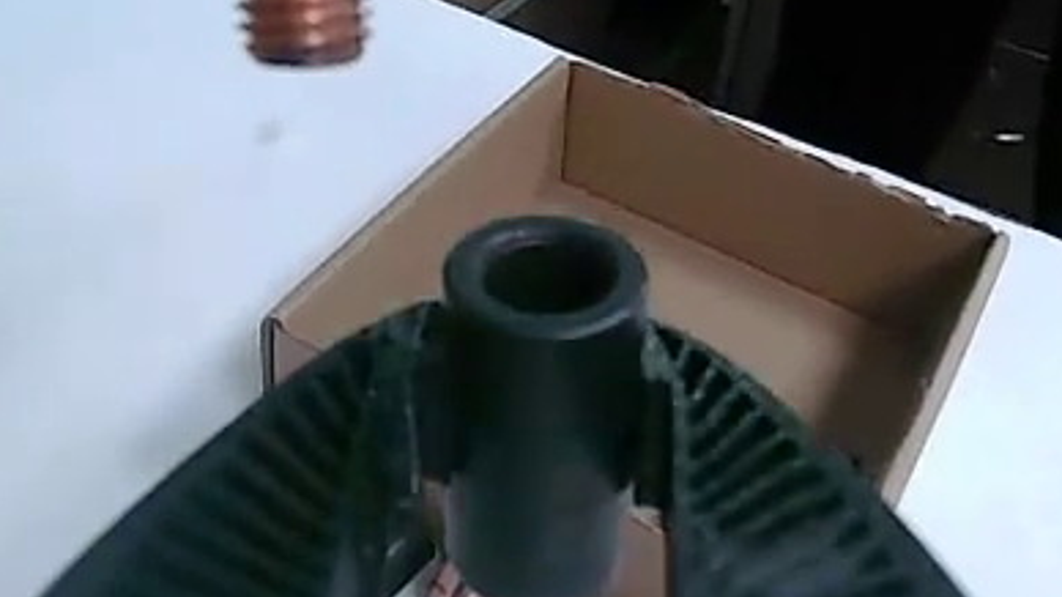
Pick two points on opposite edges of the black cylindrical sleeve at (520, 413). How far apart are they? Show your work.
Physical size ≈ 2.0 cm
Edge pixels: (451, 412), (643, 417)
Apparent size = √((643 - 451)² + (417 - 412)²) = 192 px
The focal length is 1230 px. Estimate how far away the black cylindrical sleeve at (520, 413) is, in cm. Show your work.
Depth = focal length × physical size / apparent size = 1230 × 2.0 / 192 = 12.8 cm
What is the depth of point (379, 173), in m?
0.436
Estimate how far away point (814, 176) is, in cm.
38.9
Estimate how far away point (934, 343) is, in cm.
38.0
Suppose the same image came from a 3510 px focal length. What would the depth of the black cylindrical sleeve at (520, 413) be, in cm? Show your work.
Depth = focal length × physical size / apparent size = 3510 × 2.0 / 192 = 36.6 cm
